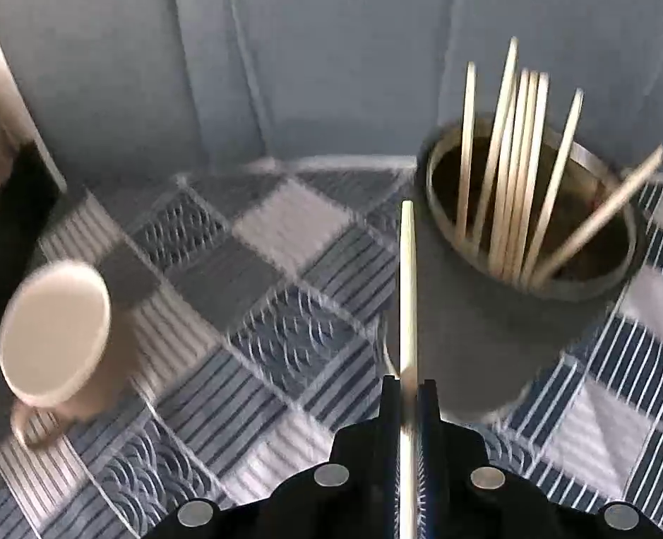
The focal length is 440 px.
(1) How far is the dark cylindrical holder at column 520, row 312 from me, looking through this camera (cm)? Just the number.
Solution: 15.2
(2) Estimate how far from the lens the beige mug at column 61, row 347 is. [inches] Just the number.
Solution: 10.4
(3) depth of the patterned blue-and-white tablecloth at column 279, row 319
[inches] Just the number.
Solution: 12.5
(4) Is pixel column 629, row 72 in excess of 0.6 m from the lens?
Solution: No
